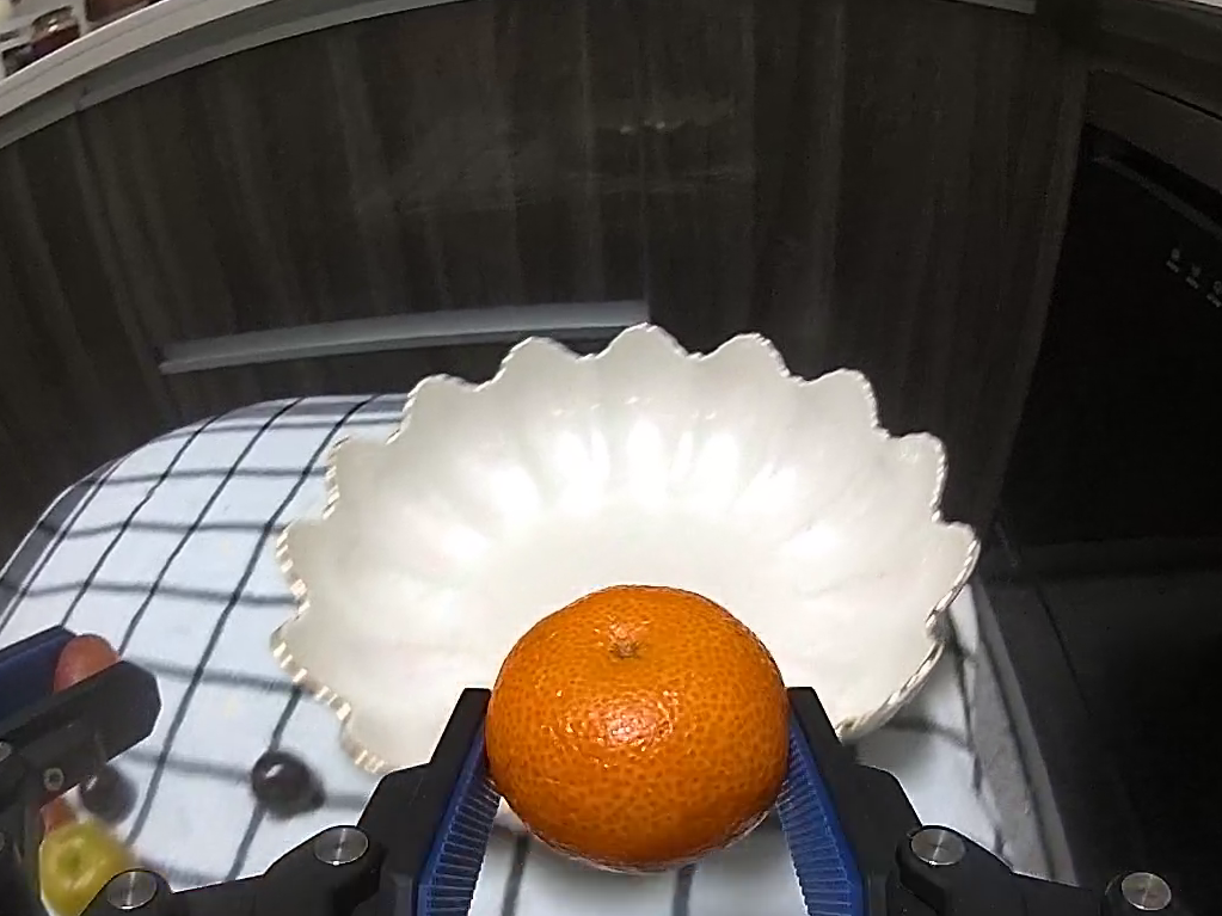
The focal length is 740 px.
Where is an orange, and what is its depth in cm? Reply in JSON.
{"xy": [637, 718], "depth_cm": 9.3}
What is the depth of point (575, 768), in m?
0.092
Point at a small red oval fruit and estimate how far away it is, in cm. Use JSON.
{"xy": [86, 653], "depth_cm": 13.9}
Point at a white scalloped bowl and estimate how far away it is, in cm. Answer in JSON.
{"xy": [736, 480], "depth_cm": 38.6}
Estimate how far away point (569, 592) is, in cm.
34.4
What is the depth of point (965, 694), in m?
0.292
